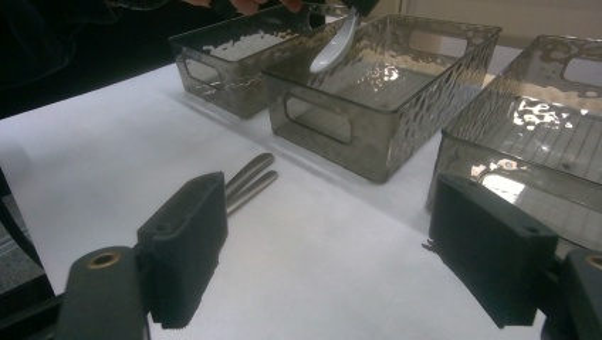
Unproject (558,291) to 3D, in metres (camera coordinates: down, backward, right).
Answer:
(0.025, -0.062, 0.052)

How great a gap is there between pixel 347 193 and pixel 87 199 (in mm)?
249

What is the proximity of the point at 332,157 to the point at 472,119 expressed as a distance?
0.126 meters

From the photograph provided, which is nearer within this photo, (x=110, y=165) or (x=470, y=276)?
(x=470, y=276)

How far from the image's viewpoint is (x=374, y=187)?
283 millimetres

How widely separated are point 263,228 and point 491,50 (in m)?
0.345

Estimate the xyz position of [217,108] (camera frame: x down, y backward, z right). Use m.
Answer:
(-0.085, -0.422, -0.113)

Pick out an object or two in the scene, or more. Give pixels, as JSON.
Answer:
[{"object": "spoon", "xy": [331, 47]}]

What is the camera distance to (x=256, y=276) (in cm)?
22.1

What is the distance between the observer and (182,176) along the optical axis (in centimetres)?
31.5

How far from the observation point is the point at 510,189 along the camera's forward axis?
0.641 ft

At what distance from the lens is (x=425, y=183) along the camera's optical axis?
0.930ft

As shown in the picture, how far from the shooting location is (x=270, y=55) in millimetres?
376

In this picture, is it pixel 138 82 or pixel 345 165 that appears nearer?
pixel 345 165

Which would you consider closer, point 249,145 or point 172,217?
point 172,217

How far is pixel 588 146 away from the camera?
30.6 cm

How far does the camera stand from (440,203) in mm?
94

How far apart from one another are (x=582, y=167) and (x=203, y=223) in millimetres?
353
